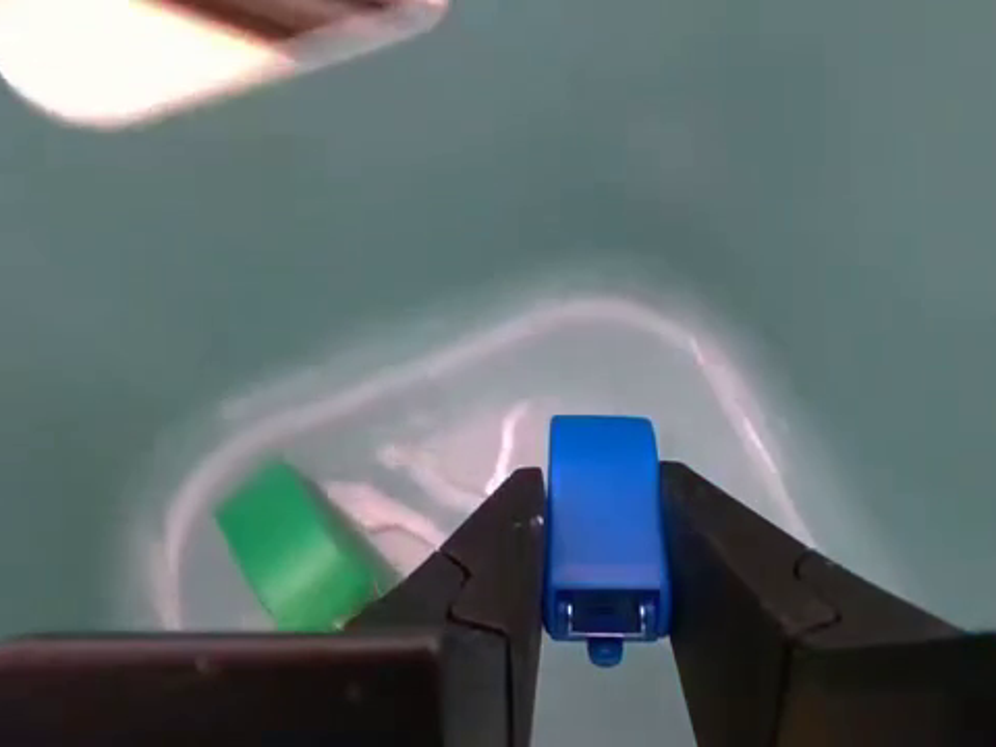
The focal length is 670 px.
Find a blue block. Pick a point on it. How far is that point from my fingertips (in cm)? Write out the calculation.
Where the fingertips would meet: pixel (593, 493), depth ≈ 10.9 cm
Blue block: pixel (602, 528), depth ≈ 9.2 cm
Ahead = object depth - fingertip depth = 9.2 - 10.9 = -1.7 cm
Right of the fingertips ≈ 0.0 cm
Down from the fingertips ≈ 0.2 cm
Straight-line distance = sqrt(ahead^2 + right^2 + down^2) = sqrt((-1.7)^2 + 0.0^2 + 0.2^2) = 1.7 cm
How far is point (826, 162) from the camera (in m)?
0.19
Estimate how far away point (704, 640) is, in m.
0.08
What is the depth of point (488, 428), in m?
0.16
